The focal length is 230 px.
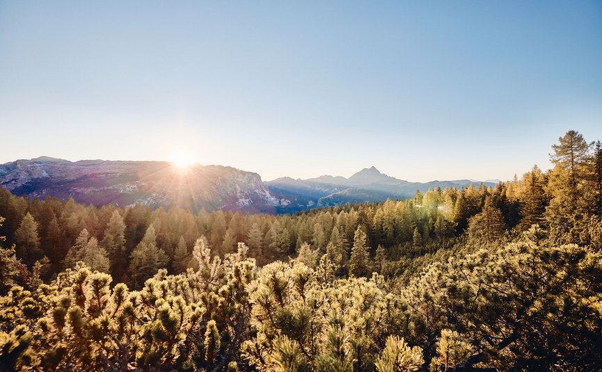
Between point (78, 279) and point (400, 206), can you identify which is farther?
point (400, 206)

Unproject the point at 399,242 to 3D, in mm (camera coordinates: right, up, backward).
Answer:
(22240, -12776, -52469)

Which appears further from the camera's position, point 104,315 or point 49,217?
point 49,217

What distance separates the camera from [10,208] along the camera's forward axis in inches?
1439

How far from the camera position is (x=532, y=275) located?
6.84 metres

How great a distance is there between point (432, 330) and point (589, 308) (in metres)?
3.91

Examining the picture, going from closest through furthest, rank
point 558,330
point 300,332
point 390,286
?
1. point 300,332
2. point 558,330
3. point 390,286

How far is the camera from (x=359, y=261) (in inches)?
1367

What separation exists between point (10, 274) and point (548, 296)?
954 inches

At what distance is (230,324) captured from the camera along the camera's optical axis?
607 centimetres

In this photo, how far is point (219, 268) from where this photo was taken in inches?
409

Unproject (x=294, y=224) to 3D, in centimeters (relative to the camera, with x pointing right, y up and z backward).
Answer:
(-187, -1046, -6212)

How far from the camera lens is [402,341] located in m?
2.66

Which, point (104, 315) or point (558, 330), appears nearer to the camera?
point (104, 315)

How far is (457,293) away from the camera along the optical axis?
25.5 ft

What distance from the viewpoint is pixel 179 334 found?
451 centimetres

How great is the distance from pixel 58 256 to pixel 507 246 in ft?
177

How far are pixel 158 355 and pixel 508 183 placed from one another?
263ft

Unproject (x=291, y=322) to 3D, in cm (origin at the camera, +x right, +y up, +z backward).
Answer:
(-14, -195, -329)

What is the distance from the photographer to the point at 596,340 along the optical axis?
4.88 metres

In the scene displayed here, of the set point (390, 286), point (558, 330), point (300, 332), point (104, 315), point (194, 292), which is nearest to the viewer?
point (300, 332)

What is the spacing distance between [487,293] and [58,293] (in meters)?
12.1

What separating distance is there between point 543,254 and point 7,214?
6071 centimetres
